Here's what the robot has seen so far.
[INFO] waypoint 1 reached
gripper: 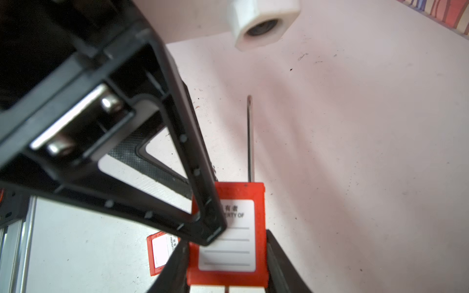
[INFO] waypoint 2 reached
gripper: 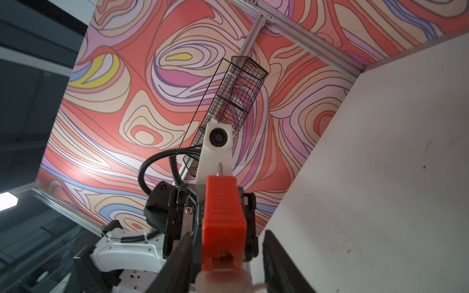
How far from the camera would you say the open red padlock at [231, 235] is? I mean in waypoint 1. Depth: 0.08 m.
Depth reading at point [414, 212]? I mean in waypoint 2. About 0.23 m from the camera.
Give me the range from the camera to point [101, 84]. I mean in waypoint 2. Looks like 0.65 m.
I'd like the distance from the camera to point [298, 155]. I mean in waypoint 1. About 0.22 m from the camera.
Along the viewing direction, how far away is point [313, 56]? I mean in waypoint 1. Close to 0.28 m.
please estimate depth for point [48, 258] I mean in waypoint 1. Roughly 0.22 m from the viewpoint.
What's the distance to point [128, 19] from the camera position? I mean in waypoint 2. Estimated at 0.61 m.
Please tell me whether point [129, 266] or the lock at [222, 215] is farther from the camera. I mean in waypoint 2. Point [129, 266] is the more distant one.
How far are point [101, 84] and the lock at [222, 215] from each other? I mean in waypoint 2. It's about 0.79 m.
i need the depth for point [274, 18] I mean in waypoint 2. Somewhere near 0.56 m.
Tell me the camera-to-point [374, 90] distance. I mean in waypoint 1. About 0.24 m from the camera.
